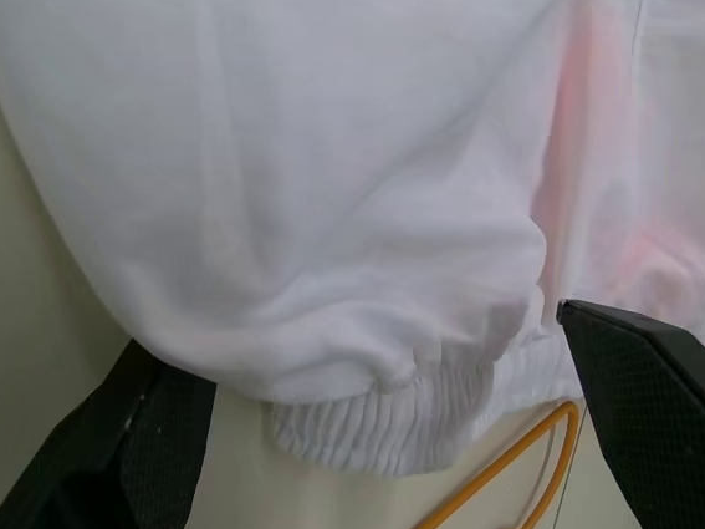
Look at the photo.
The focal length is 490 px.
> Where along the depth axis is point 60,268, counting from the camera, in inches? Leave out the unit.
2.8
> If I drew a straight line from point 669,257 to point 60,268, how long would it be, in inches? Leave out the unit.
6.8
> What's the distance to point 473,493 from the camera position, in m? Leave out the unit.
0.181
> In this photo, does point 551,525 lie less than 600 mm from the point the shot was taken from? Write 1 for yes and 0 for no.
1
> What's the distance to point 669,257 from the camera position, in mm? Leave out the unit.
162
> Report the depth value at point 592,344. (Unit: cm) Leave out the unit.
8.9
